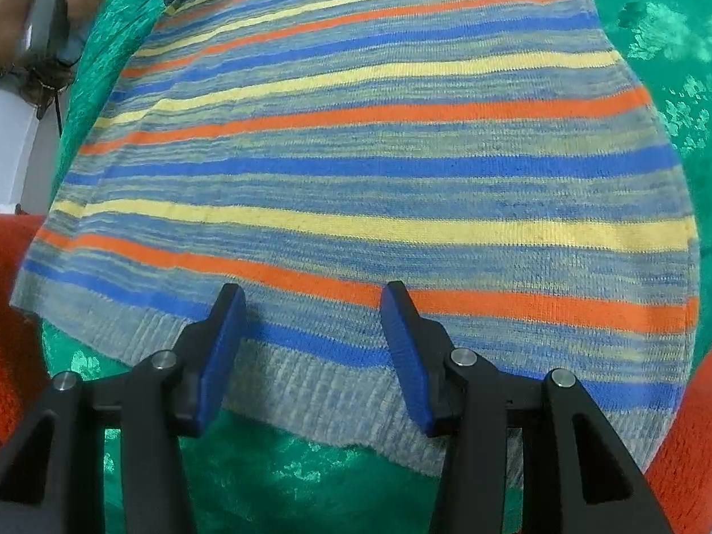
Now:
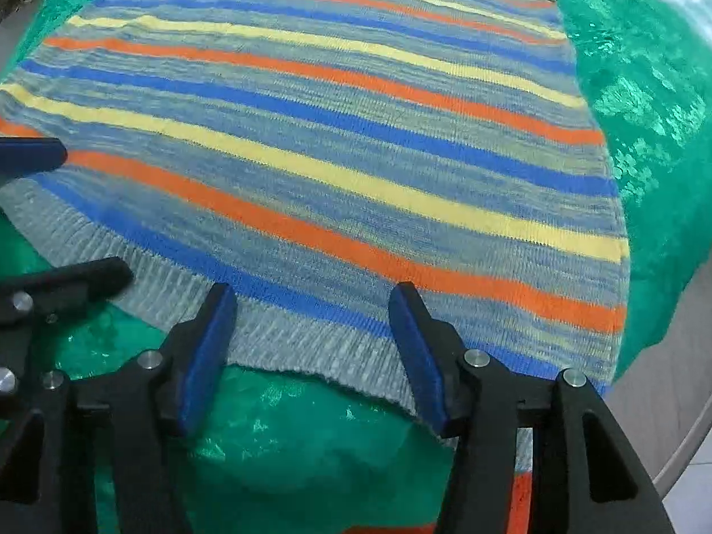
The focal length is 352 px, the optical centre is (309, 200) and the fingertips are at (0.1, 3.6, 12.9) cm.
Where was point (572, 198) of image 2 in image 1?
[625, 181]
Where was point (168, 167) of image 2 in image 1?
[215, 252]
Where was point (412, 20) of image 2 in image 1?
[412, 21]
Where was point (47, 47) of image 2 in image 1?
[84, 156]
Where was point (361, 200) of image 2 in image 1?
[401, 248]
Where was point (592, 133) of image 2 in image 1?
[634, 93]
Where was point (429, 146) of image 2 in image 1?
[461, 168]
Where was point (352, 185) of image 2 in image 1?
[391, 234]
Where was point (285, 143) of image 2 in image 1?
[318, 205]
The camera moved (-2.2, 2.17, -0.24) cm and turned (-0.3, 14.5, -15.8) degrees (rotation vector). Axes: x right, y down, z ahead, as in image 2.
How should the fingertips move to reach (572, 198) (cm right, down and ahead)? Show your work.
In image 1: (625, 181)
Lens distortion: too large to triangulate
Depth by eye ≈ 11.6 cm
Right of the camera ≈ 10.9 cm
Down from the camera ≈ -0.1 cm
Offset = (right, down, depth) - fingertips = (10.9, -0.1, 11.6) - (0.1, 3.6, 12.9) = (10.8, -3.7, -1.3) cm
Would closing now pinch that exact spot? no
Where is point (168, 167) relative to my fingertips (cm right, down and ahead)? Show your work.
In image 1: (215, 252)
Lens distortion: too large to triangulate
Depth by eye ≈ 13.8 cm
Right of the camera ≈ -5.9 cm
Down from the camera ≈ -1.4 cm
Offset = (right, down, depth) - fingertips = (-5.9, -1.4, 13.8) - (0.1, 3.6, 12.9) = (-6.0, -5.0, 0.9) cm
Would closing now pinch that exact spot? no
